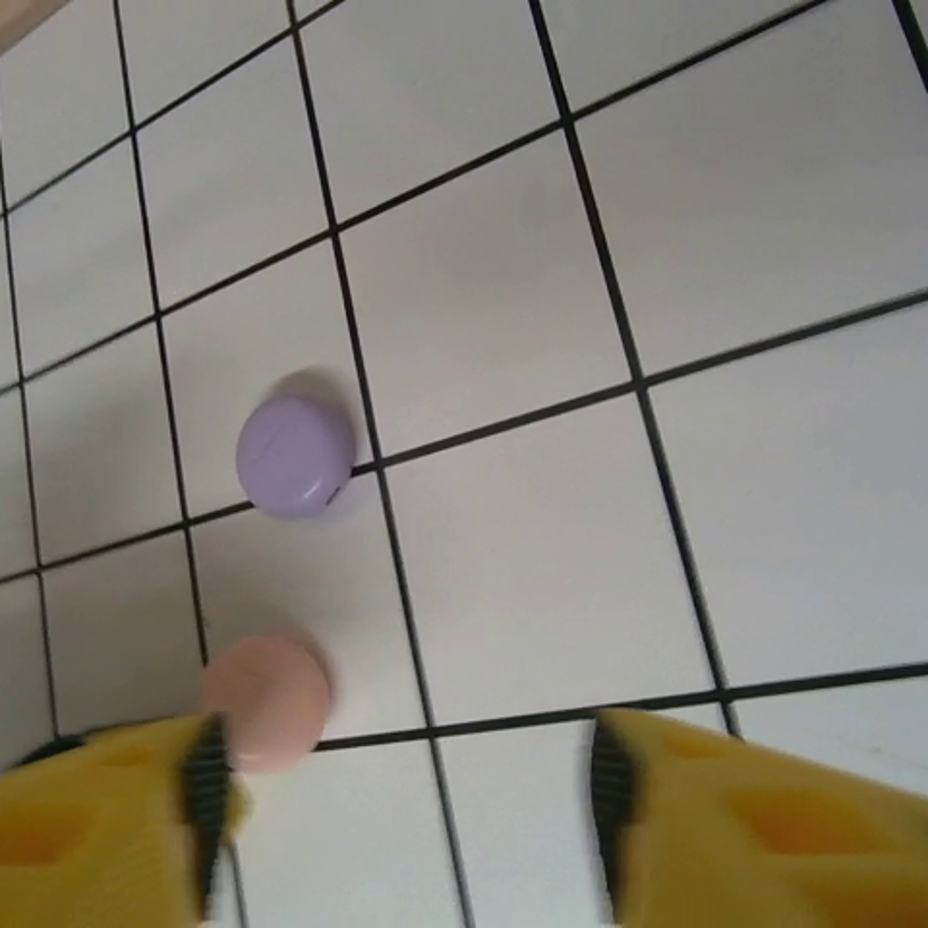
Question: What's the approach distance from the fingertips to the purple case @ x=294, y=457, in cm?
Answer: 19.3cm

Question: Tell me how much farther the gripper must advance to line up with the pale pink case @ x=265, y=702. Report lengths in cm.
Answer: 14.3cm

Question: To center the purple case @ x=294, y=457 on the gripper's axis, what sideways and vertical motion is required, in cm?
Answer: 3.9cm left, then 5.2cm down

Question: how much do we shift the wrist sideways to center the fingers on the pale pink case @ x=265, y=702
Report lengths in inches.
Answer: 1.9in left

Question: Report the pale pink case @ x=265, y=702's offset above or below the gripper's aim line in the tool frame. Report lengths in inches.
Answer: 5.0in down

